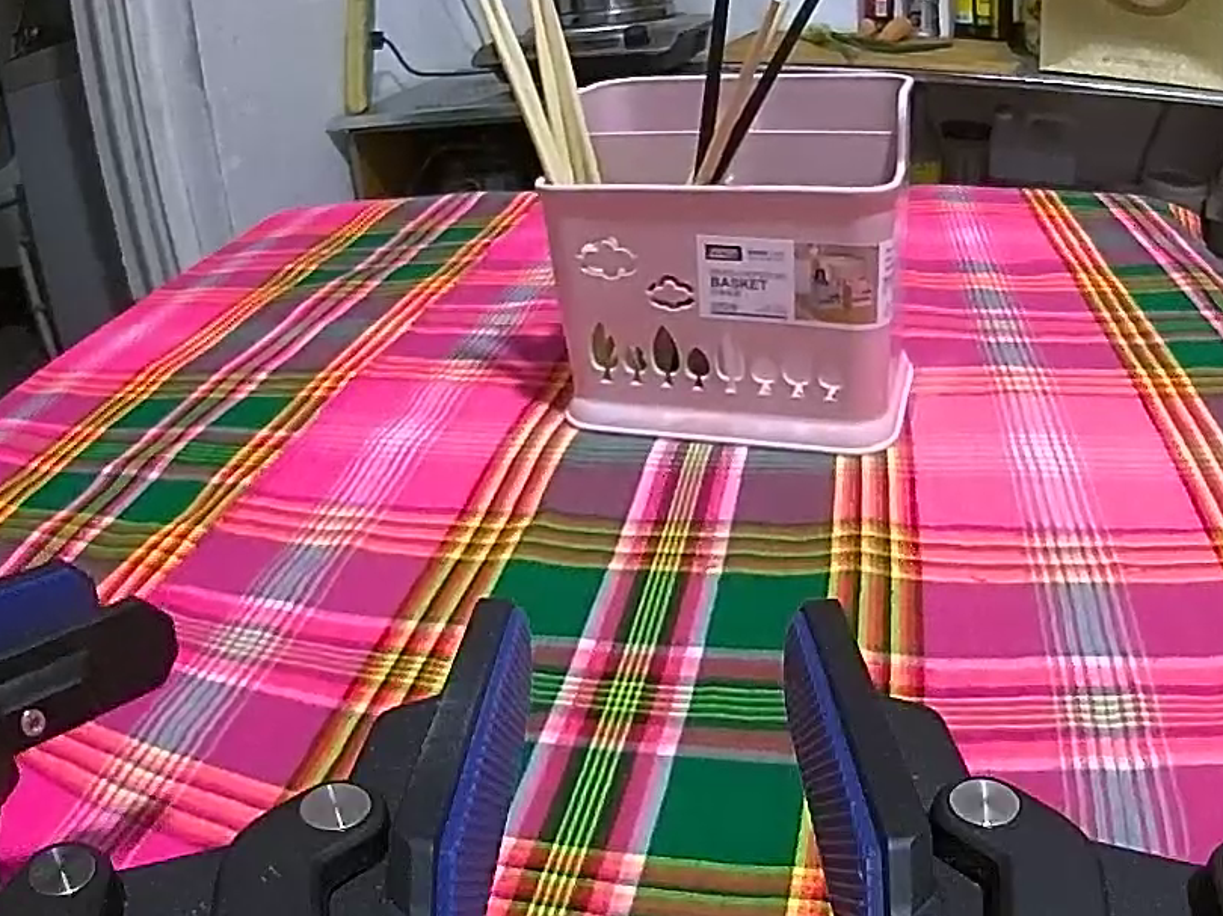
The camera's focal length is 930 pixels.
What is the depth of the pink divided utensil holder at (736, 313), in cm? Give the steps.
Real span ≈ 14.0 cm
Opposite edges: (553, 261), (900, 261)
Span in the image = 900 - 553 = 347 px
Depth = focal length · real span / span in the image = 930 · 14.0 / 347 = 37.5 cm
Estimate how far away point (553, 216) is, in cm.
37.3
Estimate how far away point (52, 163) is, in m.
1.658
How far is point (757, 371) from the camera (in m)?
0.375
